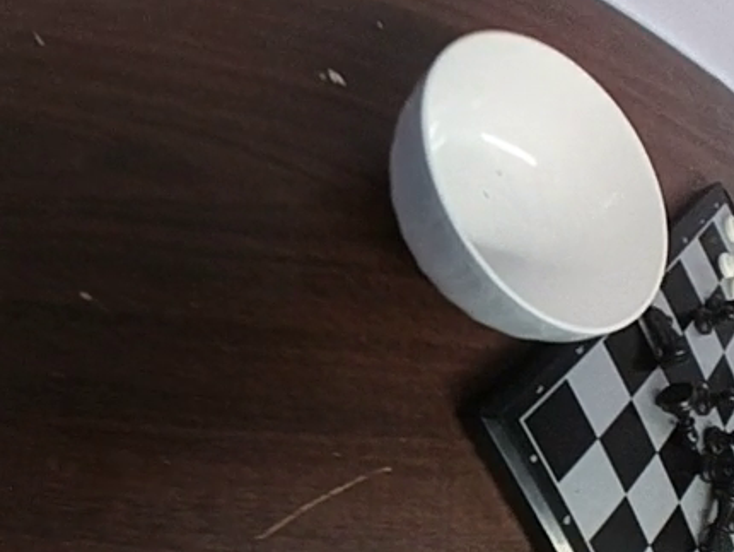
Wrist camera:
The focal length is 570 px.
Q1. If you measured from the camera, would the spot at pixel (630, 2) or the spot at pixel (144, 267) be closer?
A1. the spot at pixel (144, 267)

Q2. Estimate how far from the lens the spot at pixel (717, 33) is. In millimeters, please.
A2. 424 mm

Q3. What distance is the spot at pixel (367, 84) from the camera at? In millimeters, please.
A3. 253 mm

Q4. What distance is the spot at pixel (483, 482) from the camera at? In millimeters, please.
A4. 217 mm

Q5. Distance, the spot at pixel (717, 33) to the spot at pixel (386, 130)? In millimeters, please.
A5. 385 mm

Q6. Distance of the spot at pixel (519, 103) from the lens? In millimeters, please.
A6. 226 mm

